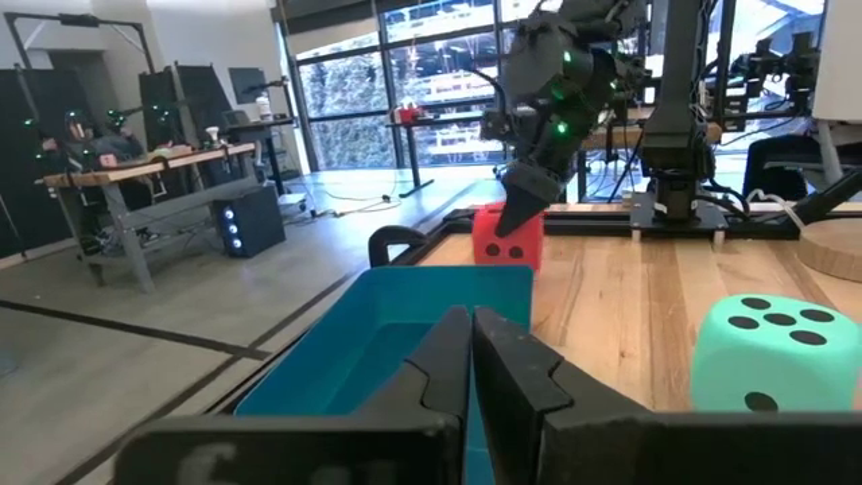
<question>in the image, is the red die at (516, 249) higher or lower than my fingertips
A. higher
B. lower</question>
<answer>A</answer>
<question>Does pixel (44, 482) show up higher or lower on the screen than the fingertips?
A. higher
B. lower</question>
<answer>B</answer>
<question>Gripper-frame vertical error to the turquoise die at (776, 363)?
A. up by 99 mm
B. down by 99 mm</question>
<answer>B</answer>
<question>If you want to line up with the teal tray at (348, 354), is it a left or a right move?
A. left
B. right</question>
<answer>A</answer>
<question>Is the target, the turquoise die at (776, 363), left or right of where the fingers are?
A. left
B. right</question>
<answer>B</answer>
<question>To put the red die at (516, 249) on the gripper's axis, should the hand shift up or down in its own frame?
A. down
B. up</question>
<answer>A</answer>
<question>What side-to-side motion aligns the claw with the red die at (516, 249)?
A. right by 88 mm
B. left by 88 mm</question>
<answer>A</answer>
